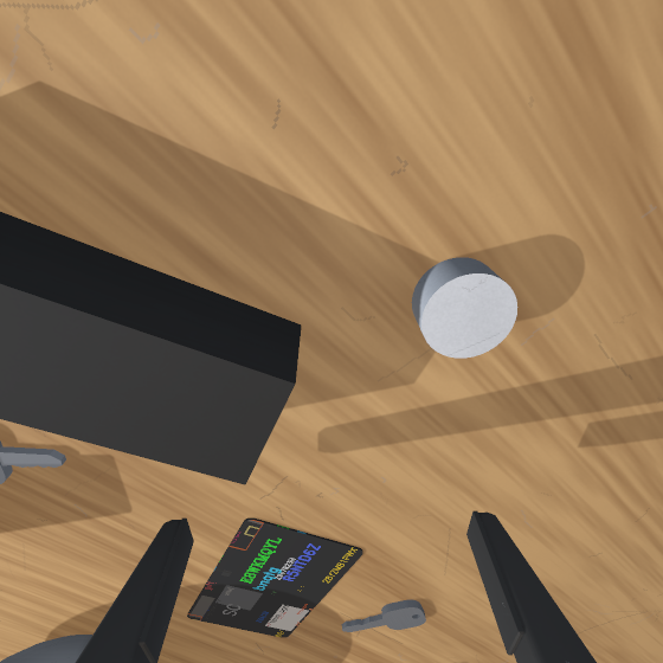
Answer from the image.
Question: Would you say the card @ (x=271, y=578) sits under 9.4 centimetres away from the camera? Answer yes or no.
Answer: No.

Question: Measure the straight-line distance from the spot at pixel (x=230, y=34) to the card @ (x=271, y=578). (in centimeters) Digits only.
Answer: 19.6

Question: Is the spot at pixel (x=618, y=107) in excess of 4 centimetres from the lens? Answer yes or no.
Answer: Yes.

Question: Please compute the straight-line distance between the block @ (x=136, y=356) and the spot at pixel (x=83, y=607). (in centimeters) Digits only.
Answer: 18.0

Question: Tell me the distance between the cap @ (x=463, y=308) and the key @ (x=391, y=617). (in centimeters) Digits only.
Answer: 17.2

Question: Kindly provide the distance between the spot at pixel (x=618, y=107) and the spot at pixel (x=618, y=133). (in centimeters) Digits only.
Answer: 0.5

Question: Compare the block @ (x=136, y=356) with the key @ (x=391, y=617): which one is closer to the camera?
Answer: block

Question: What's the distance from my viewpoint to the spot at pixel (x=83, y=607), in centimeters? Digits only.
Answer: 18.2

